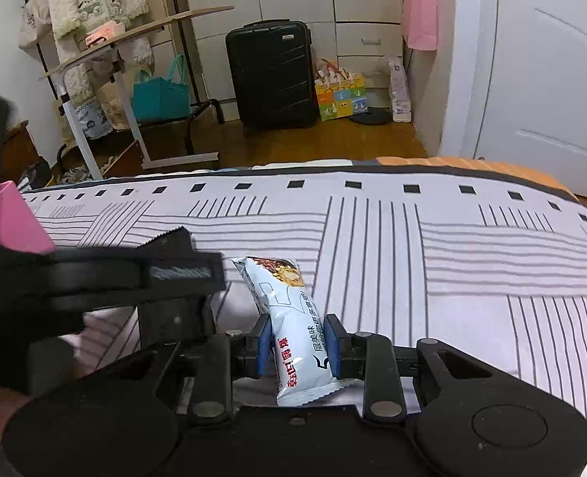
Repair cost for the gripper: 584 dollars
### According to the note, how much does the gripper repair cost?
584 dollars

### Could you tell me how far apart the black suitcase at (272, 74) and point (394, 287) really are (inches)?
approximately 50 inches

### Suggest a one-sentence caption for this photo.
A black gripper with blue pads holds a small snack-like packet over a striped sheet.

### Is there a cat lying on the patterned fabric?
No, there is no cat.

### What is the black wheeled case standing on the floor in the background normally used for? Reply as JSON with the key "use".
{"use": "carrying clothes and belongings when travelling"}

